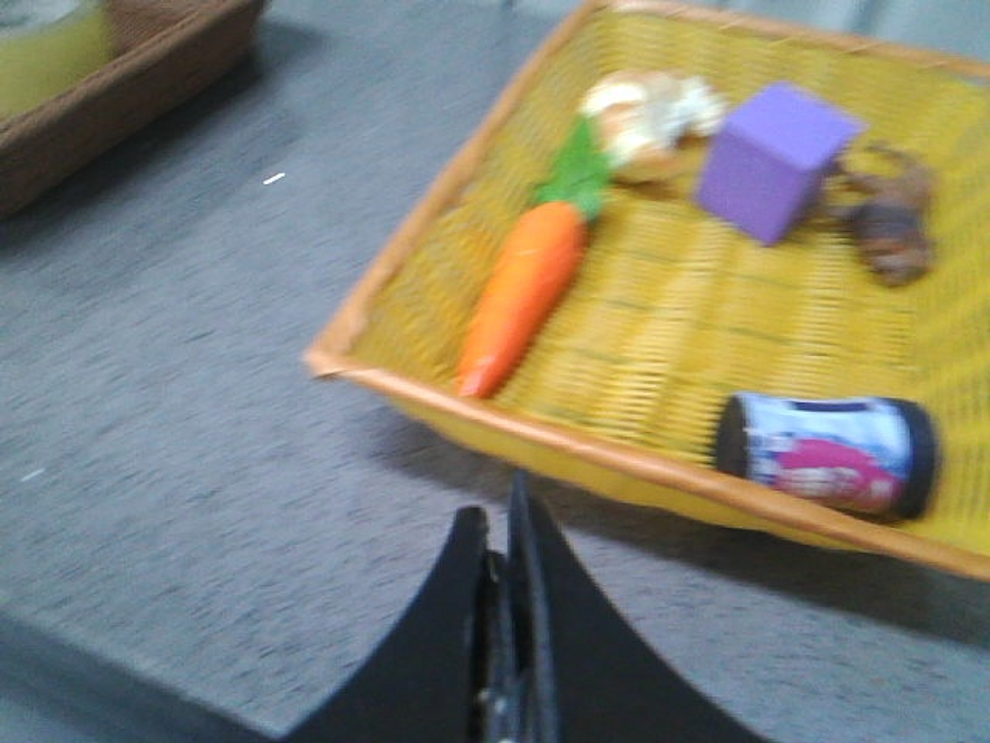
### If the small bottle at 860,455 started tipping sideways toward the toy carrot, which side of the small bottle at 860,455, left or right as the camera sees it, would need a brace?
left

### Suppose this photo were printed on window glass so it reads correctly from indoors. Seen from outdoors, is the small bottle at 860,455 to the right or left of the toy carrot?
left

### If you stood in front of the camera looking at it, would the yellow basket at 682,316 be on your right?
no

